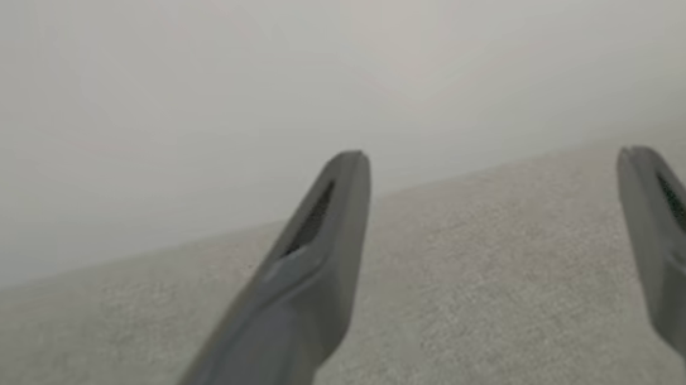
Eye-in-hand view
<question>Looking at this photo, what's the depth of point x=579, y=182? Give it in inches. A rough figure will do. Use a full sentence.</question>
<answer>Point x=579, y=182 sits 12 in from the camera.</answer>
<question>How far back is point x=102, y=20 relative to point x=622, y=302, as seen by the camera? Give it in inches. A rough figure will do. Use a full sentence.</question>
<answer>From the viewpoint, point x=102, y=20 is farther than point x=622, y=302 by approximately 7 in.</answer>
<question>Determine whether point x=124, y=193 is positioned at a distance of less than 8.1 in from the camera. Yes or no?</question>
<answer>No</answer>
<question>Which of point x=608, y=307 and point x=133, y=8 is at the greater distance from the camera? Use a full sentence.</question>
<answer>Measured from the camera, the farther of point x=608, y=307 and point x=133, y=8 is point x=133, y=8.</answer>
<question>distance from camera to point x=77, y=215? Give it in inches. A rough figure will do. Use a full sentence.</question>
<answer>Along the camera's viewing axis, point x=77, y=215 is 18 in out.</answer>
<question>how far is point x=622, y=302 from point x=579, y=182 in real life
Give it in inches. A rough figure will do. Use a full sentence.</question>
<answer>Taking depth into account, point x=579, y=182 and point x=622, y=302 are 4 in apart.</answer>
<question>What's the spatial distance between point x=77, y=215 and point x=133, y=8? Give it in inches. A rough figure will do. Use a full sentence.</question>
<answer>From point x=77, y=215 to point x=133, y=8 it is 6 in.</answer>
